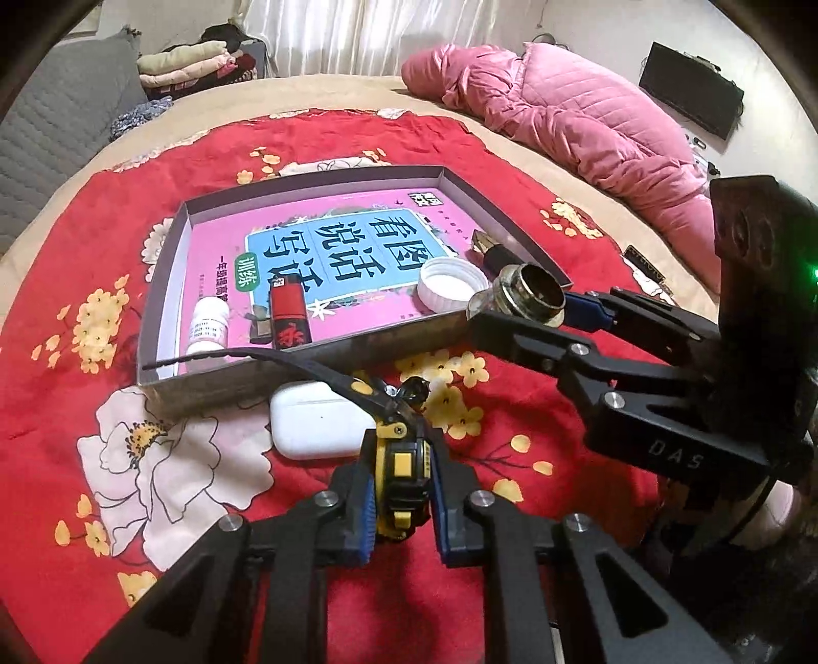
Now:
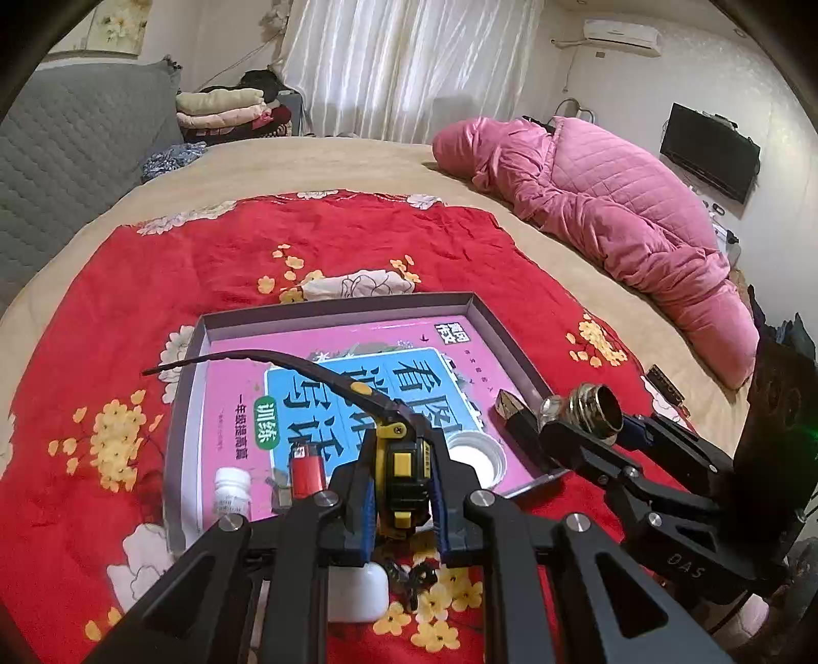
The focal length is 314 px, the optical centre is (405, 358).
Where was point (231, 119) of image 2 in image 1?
[195, 71]
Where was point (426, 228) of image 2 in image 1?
[396, 131]
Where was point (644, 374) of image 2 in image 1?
[622, 252]
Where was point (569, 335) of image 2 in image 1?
[543, 211]
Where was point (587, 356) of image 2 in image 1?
[561, 227]
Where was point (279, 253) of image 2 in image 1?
[255, 153]
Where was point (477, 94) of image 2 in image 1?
[446, 30]
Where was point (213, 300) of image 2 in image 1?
[193, 194]
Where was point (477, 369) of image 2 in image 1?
[451, 223]
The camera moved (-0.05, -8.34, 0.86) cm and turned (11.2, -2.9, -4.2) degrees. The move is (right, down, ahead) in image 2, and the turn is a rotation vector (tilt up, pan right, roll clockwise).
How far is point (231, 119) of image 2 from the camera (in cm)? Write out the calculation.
In image 1: (195, 71)
Lens distortion: too large to triangulate
Estimated depth ≈ 108.9 cm
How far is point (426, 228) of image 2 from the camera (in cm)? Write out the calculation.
In image 1: (396, 131)
Lens distortion: too large to triangulate
Estimated depth ≈ 53.7 cm
